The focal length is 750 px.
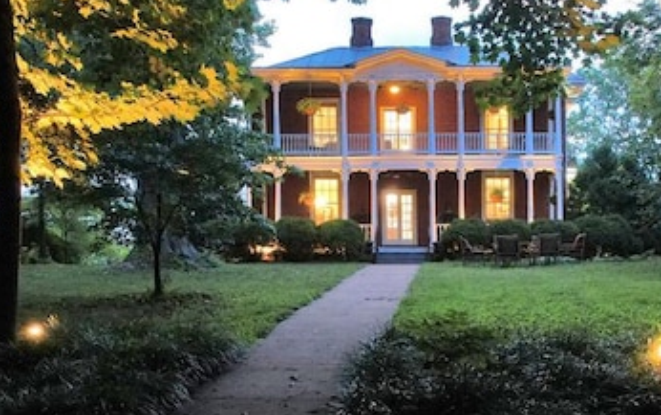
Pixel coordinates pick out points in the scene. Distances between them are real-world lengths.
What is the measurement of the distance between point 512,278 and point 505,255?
4737mm

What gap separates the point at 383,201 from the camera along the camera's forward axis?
2812 cm

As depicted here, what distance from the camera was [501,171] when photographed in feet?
89.5

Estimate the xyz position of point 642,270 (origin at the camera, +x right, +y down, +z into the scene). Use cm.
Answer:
(747, 152, 1704)

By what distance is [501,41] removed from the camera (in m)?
6.59

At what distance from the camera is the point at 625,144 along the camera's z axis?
2921 cm

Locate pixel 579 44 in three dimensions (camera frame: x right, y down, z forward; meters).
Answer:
(2.18, -1.43, 6.29)

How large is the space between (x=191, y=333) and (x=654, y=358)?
13.2ft

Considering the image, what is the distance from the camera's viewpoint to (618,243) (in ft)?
76.4

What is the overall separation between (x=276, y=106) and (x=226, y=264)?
811 cm

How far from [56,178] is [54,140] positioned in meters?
0.50

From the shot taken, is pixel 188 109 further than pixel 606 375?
Yes

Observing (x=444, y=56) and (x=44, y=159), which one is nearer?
(x=44, y=159)

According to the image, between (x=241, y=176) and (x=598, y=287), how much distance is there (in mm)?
6656

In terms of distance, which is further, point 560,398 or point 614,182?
point 614,182

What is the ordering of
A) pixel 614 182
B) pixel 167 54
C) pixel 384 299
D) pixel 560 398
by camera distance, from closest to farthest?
1. pixel 560 398
2. pixel 167 54
3. pixel 384 299
4. pixel 614 182

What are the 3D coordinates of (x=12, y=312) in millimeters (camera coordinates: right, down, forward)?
(-2614, 873, 6656)

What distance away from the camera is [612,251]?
2333 centimetres

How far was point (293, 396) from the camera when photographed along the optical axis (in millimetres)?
5802

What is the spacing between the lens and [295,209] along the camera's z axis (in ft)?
91.6

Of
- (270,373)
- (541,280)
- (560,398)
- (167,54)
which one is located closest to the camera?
(560,398)

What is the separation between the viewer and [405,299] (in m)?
11.9

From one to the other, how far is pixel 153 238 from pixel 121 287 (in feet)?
8.49
